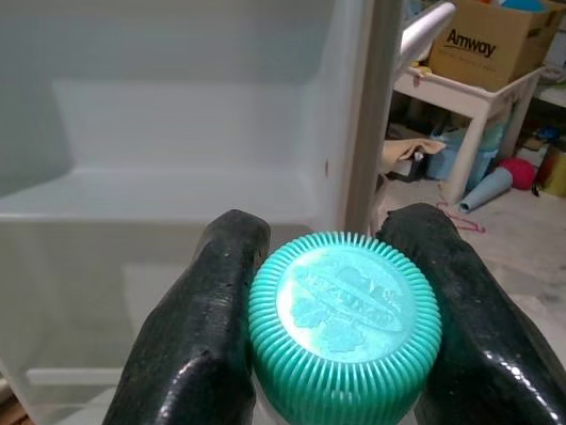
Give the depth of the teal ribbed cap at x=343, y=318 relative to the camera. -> The teal ribbed cap at x=343, y=318 sits about 6.7 cm away.
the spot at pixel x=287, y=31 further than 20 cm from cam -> yes
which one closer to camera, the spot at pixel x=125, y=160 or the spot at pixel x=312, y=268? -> That would be the spot at pixel x=312, y=268.
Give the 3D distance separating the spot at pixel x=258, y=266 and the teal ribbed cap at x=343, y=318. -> Close to 1.9 cm.
